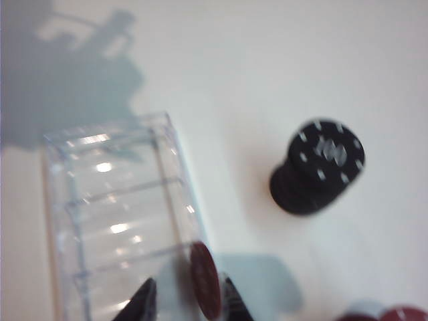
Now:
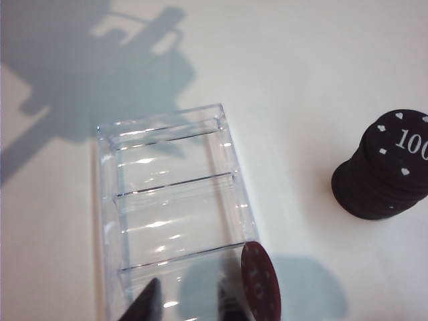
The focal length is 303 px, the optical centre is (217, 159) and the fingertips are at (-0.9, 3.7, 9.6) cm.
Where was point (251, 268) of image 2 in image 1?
[197, 266]
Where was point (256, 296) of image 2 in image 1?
[202, 292]
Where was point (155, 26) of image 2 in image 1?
[105, 30]
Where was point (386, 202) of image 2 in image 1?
[311, 202]
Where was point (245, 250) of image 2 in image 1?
[192, 250]
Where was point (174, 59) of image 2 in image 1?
[123, 64]
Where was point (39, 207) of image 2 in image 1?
out of view
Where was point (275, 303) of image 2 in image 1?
[217, 297]
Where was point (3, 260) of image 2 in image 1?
out of view
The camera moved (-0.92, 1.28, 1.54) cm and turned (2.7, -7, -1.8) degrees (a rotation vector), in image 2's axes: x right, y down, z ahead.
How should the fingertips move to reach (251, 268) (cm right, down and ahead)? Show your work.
In image 1: (197, 266)
Lens distortion: small
Corrected for the turn = (197, 266) rotated by (-2.7, 7, 1.8) degrees = (230, 282)
Disparity in x = 230 − 251 = -21 px
Pixels from centre = 230 − 217 = 13 px
Depth = (focal length × move right − pixels from centre × move ahead) ÷ disparity = (303 × (-0.92) − 13 × 1.54) ÷ (-21) = (-278.76 − 20.02) ÷ (-21) = -298.78 ÷ (-21) = 14.2 cm
Right of the camera = (x − centre x) × depth ÷ focal length = (251 − 217) × 14.2 ÷ 303 = 1.6 cm
Down from the camera = (y − centre y) × depth ÷ focal length = (268 − 159) × 14.2 ÷ 303 = 5.1 cm
From the fingertips = (right, down, depth) − fingertips = (1.6, 5.1, 14.2) − (-0.9, 3.7, 9.6) = (2.5, 1.4, 4.6) cm
Is that point where the fingertips would close? no
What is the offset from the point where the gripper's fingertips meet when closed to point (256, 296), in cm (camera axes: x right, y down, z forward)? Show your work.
In image 1: (202, 292)
Lens distortion: small
Corrected for the turn = (202, 292) rotated by (-2.7, 7, 1.8) degrees = (235, 310)
Disparity in x = 235 − 256 = -21 px
Pixels from centre = 235 − 217 = 18 px
Depth = (focal length × move right − pixels from centre × move ahead) ÷ disparity = (303 × (-0.92) − 18 × 1.54) ÷ (-21) = (-278.76 − 27.72) ÷ (-21) = -306.48 ÷ (-21) = 14.6 cm
Right of the camera = (x − centre x) × depth ÷ focal length = (256 − 217) × 14.6 ÷ 303 = 1.9 cm
Down from the camera = (y − centre y) × depth ÷ focal length = (296 − 159) × 14.6 ÷ 303 = 6.6 cm
From the fingertips = (right, down, depth) − fingertips = (1.9, 6.6, 14.6) − (-0.9, 3.7, 9.6) = (2.8, 2.9, 5.0) cm
Is that point where the fingertips would close? no
